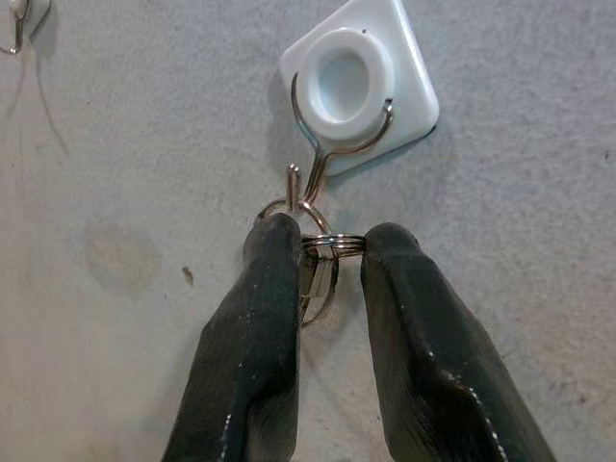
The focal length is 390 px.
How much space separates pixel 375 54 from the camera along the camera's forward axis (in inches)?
4.08

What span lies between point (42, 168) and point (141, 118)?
0.340 feet

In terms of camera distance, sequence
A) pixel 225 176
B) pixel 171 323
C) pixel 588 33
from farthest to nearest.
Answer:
pixel 171 323 > pixel 225 176 > pixel 588 33

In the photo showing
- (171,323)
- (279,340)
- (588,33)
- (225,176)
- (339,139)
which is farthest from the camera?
(171,323)

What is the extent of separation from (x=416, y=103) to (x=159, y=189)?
122 millimetres

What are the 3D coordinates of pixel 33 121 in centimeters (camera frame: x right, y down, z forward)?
(-16.1, -6.0, 22.8)

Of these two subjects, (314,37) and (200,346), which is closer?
(200,346)

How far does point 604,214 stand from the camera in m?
0.090

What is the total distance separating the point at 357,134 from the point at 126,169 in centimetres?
12.9

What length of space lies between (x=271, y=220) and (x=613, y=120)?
0.084m

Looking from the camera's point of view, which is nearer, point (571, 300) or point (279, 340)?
point (279, 340)

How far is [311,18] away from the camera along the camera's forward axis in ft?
0.392

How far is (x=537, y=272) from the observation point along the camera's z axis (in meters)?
0.100

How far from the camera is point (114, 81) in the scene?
18.1 cm

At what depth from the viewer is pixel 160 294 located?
19.3 cm

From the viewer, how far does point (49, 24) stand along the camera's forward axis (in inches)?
7.89

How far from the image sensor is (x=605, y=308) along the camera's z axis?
0.093 metres

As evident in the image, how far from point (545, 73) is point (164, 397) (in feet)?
0.720

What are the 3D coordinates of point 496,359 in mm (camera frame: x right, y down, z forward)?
(31, 22, 63)

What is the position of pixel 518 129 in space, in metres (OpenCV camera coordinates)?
(0.052, -0.024, 0.096)

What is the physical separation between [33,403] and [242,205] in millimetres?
328

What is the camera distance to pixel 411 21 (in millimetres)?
104

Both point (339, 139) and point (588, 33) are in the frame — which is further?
point (339, 139)
